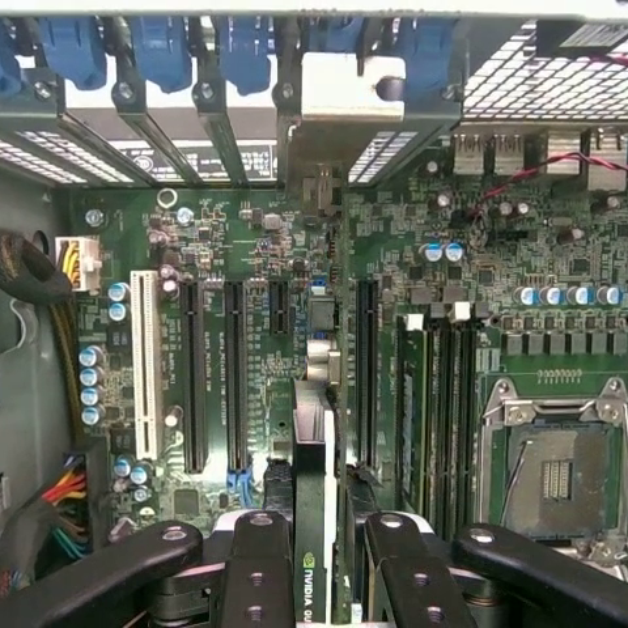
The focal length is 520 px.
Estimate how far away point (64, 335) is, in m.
0.23
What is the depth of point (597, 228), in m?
0.24
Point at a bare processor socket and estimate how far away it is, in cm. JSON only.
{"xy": [554, 470], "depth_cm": 25.3}
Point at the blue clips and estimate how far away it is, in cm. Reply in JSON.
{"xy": [161, 46], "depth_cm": 11.5}
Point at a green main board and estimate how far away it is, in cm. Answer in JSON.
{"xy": [267, 250], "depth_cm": 24.2}
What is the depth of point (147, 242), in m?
0.24
